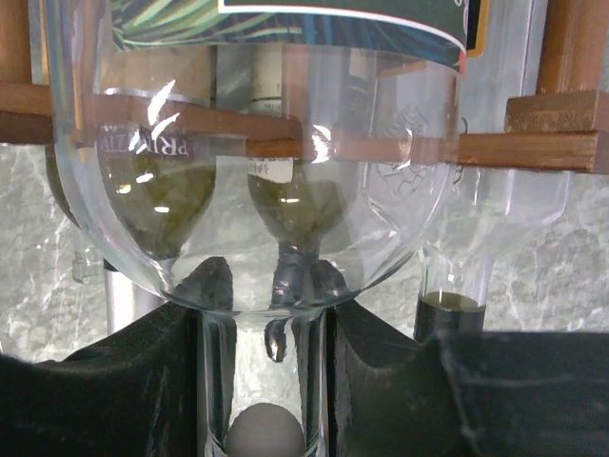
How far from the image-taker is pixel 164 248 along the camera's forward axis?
3.13 inches

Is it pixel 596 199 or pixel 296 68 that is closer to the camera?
pixel 296 68

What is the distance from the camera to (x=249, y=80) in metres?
0.069

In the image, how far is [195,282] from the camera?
8.2 centimetres

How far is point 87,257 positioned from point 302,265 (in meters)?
0.346

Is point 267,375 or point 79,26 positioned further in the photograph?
point 267,375

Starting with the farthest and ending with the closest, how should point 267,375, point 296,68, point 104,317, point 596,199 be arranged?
point 104,317 > point 596,199 > point 267,375 > point 296,68

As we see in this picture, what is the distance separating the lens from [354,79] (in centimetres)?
7.3

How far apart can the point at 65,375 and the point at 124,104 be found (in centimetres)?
4.8

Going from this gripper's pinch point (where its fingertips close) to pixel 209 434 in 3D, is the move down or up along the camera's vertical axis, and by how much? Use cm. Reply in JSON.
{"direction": "down", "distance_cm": 3.5}

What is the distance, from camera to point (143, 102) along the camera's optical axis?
0.072 m

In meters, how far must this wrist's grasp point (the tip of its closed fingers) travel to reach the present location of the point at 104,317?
0.292

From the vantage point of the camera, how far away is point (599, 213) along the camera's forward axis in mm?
316

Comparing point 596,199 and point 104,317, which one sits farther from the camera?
point 104,317

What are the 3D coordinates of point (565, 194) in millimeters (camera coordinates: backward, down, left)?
(-174, -14, -108)

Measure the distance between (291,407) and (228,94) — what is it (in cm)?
7.1

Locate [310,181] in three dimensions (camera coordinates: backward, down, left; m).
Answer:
(-0.075, -0.009, -0.001)

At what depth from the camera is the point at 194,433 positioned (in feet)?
0.341

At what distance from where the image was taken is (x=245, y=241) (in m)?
0.077

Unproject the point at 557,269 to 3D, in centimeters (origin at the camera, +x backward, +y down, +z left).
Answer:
(-32.5, 3.2, -19.5)

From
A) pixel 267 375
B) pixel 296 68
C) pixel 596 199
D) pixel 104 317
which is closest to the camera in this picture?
pixel 296 68

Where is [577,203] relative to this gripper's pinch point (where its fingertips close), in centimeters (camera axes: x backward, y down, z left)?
(-16.7, -3.7, -21.6)

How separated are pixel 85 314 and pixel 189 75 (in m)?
0.374

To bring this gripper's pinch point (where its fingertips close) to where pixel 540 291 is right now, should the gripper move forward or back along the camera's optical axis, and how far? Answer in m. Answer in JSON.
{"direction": "forward", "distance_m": 0.180}

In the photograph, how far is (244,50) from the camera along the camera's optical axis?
0.223 feet

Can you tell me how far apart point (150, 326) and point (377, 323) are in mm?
50

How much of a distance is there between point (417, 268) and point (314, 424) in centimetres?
25.3
